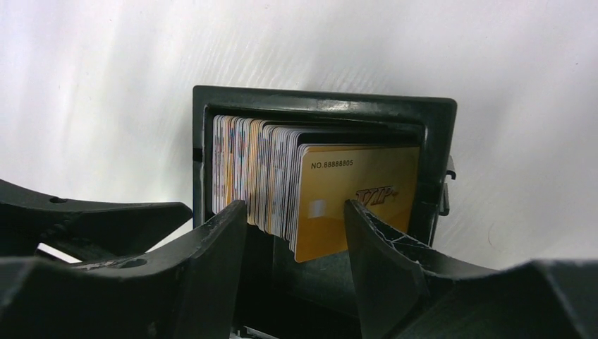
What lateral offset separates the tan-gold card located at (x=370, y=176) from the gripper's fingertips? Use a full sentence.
To be in line with the tan-gold card located at (x=370, y=176), the fingertips should slide 1.4 inches right.
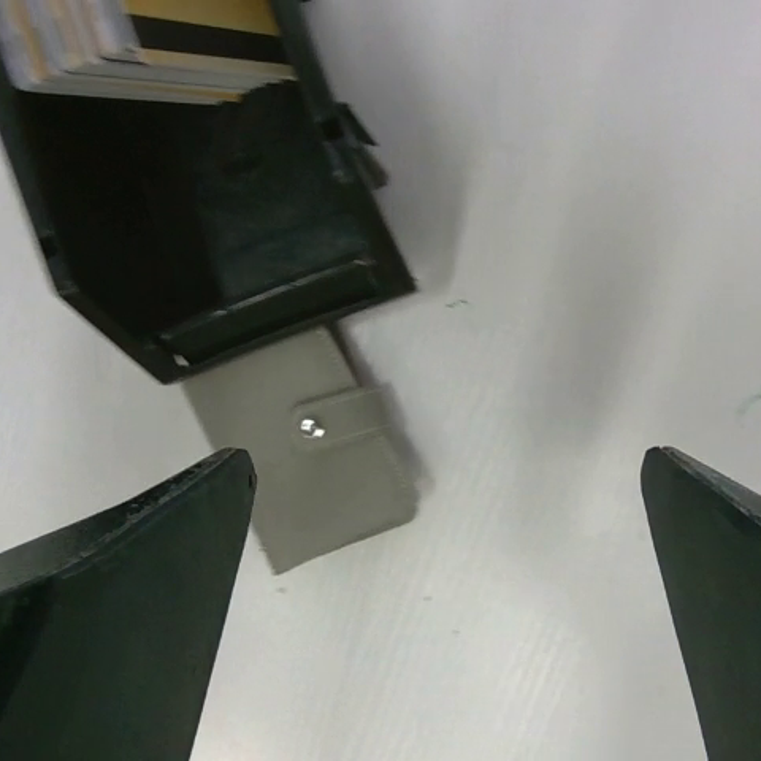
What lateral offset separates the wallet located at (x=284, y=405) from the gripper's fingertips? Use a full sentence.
To be in line with the wallet located at (x=284, y=405), the fingertips should slide 2.9 inches left.
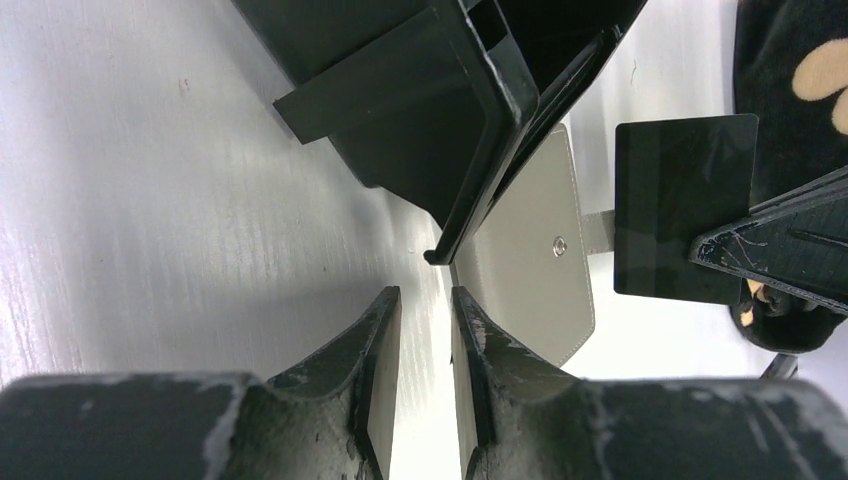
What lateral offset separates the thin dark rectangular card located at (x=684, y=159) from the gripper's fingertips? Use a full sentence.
To be in line with the thin dark rectangular card located at (x=684, y=159), the fingertips should slide 4.4 inches right.
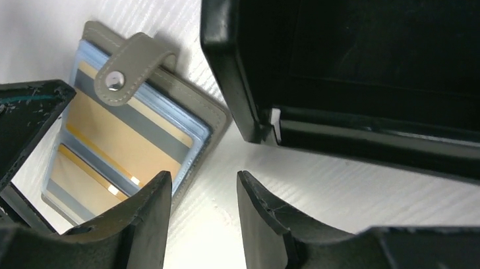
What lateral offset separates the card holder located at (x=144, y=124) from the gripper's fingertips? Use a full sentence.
To be in line with the card holder located at (x=144, y=124), the fingertips should slide 1.4 inches left.
